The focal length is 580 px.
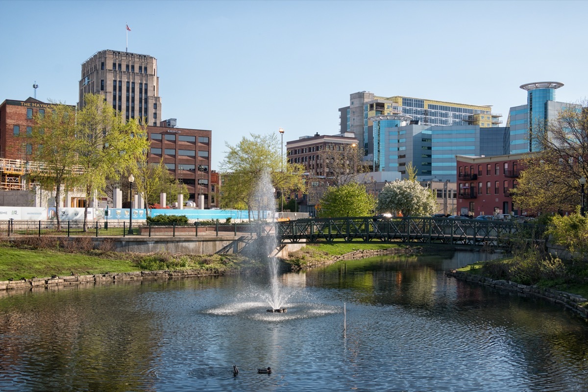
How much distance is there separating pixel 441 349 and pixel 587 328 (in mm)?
8994

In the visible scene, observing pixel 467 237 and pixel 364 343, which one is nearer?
pixel 364 343

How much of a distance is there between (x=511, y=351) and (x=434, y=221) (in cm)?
2449

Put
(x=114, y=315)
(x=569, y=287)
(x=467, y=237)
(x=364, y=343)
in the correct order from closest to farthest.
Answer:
(x=364, y=343), (x=114, y=315), (x=569, y=287), (x=467, y=237)

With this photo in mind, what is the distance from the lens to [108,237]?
50031mm

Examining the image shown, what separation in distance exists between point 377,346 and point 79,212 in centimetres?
4683

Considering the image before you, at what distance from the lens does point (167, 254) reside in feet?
164

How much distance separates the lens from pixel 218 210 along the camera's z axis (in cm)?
7494

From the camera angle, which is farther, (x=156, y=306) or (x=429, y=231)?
(x=429, y=231)

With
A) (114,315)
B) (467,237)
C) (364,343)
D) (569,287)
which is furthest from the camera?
(467,237)

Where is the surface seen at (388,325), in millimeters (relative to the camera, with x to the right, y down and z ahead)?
(4929, 6747, 30250)

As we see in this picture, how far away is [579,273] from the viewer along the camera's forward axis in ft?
124

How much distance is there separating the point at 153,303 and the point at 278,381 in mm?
16827

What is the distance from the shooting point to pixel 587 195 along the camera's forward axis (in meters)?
44.7

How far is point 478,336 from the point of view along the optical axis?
28.0m

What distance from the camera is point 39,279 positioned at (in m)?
40.2

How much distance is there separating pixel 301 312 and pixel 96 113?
37178mm

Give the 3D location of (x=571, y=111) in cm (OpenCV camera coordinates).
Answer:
(2354, -714, 4919)

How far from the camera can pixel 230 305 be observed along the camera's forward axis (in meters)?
35.0

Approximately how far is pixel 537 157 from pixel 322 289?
82.3 feet

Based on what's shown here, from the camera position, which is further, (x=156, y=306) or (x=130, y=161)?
(x=130, y=161)

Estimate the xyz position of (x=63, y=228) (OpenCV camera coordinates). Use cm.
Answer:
(-2188, 310, 5506)

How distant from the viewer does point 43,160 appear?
187 feet
